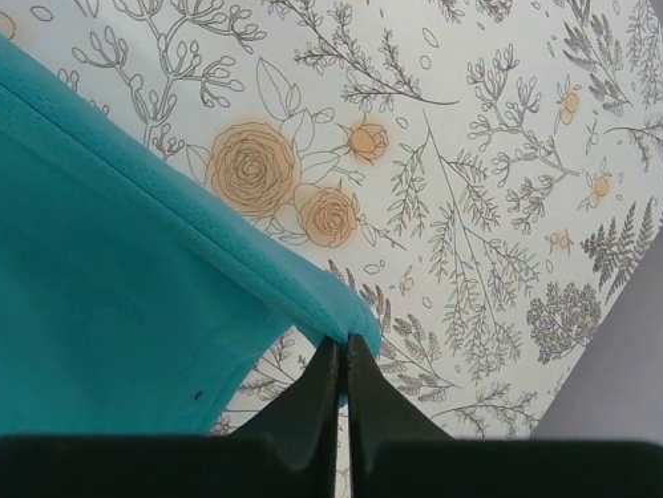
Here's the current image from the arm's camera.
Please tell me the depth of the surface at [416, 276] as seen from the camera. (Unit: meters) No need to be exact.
0.27 meters

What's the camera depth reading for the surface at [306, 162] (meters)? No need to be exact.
0.23 meters

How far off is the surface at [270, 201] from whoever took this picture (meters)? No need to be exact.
0.23 meters

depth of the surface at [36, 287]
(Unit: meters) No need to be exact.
0.18 meters

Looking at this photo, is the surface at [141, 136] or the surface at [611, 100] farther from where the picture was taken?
The surface at [611, 100]

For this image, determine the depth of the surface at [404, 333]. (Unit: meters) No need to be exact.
0.27 meters

